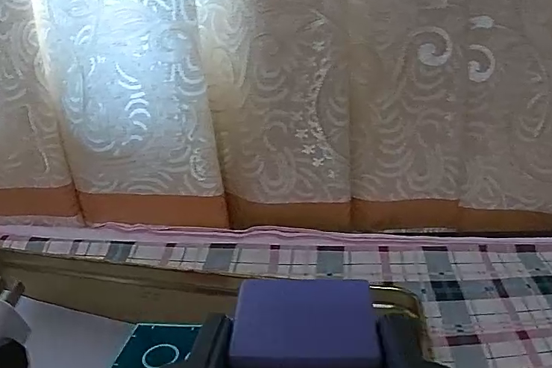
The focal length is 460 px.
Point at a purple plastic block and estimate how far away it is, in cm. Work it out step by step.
Pixel: (302, 341)
Opposite edges: (230, 344), (378, 344)
Apparent span = 378 - 230 = 148 px
Actual span ≈ 3.6 cm
Distance = focal length * actual span / apparent span = 460 * 3.6 / 148 = 11.2 cm
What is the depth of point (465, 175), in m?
0.37
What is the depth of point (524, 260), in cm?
34.1
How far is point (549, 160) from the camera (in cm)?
36.4
